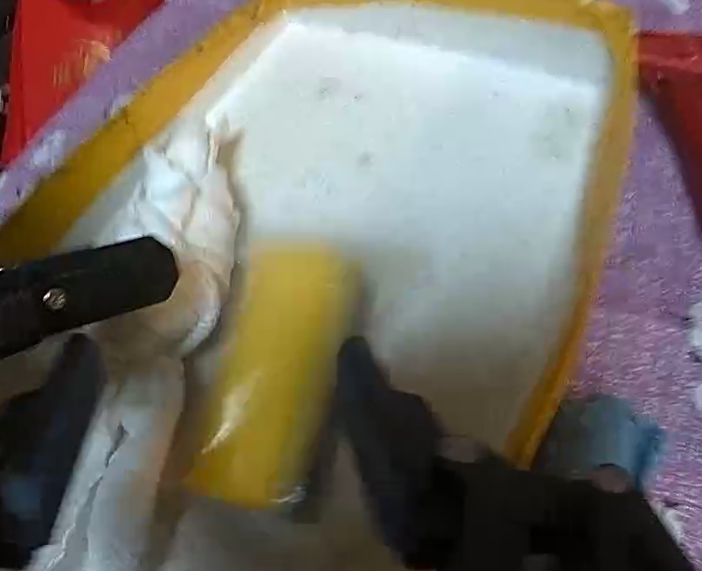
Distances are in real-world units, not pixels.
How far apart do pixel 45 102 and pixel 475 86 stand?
0.654 metres

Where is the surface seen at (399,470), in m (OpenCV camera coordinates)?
(0.009, 0.028, 0.080)

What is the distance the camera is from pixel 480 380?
0.168 metres

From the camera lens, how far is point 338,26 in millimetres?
257

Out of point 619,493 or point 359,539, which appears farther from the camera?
point 359,539

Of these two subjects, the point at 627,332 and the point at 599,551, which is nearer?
the point at 599,551

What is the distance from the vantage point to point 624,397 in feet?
0.532

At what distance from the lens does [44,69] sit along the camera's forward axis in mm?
625

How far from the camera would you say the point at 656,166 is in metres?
0.200

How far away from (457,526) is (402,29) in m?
0.231

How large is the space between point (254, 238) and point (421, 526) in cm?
15.6

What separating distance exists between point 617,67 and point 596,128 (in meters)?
0.028

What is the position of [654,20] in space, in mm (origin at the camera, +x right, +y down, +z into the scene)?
(174, -129, 233)

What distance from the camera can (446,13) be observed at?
0.729ft

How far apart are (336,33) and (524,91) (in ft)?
0.346

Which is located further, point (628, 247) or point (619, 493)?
point (628, 247)

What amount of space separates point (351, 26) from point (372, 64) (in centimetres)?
2.8

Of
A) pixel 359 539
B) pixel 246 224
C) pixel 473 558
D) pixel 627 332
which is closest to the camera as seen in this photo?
pixel 473 558

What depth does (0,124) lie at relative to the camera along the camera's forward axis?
0.775 meters

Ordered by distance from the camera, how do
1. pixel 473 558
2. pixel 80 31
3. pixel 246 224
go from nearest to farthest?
pixel 473 558 < pixel 246 224 < pixel 80 31

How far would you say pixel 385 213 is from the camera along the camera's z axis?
203mm

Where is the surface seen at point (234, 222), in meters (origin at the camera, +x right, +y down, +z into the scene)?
(-0.046, -0.025, 0.209)

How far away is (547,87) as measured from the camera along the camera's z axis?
21.8cm
